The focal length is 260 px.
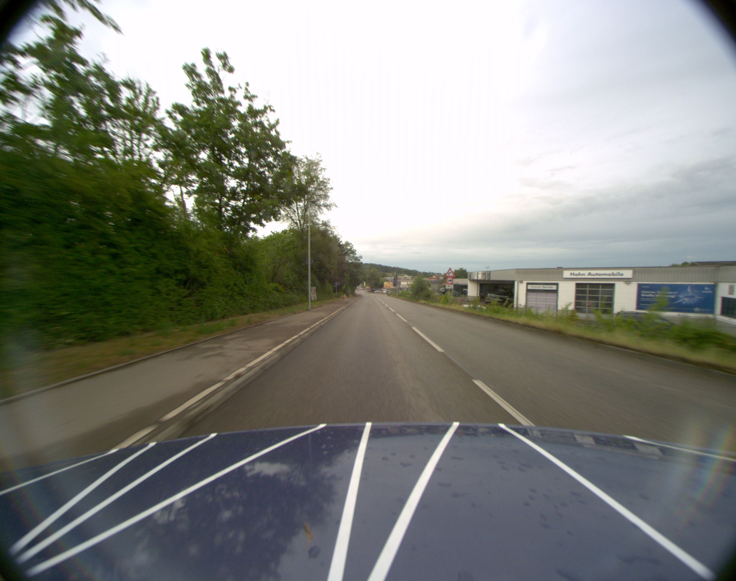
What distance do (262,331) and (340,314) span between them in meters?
8.18

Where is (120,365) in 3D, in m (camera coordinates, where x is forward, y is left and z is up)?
(5.13, 4.95, -1.42)

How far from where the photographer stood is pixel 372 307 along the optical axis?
23975 mm

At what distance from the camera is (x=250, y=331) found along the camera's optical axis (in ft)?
32.3

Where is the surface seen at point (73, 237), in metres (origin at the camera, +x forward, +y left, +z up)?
(5.59, 6.39, 1.22)

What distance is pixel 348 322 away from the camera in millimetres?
13662

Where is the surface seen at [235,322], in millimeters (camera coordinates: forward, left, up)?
(11364, 5903, -1280)

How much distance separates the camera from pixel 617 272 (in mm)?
25484

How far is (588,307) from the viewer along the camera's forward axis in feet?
89.4

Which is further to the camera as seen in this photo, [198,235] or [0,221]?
[198,235]

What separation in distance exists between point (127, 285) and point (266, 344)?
3.85 metres

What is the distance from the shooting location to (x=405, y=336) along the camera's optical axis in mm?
8986

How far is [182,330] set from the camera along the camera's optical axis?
8970 mm

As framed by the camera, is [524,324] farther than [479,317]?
No

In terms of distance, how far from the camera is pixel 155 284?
8075 millimetres

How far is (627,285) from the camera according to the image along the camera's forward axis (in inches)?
996

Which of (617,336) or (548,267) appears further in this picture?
(548,267)

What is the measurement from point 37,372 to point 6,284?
1.72 meters

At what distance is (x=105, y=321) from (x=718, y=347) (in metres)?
13.5

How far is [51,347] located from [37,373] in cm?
126

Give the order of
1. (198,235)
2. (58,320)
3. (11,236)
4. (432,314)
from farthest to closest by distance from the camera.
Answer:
(432,314)
(198,235)
(58,320)
(11,236)

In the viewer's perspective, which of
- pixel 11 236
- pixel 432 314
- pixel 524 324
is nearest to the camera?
pixel 11 236

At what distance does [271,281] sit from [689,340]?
1968cm
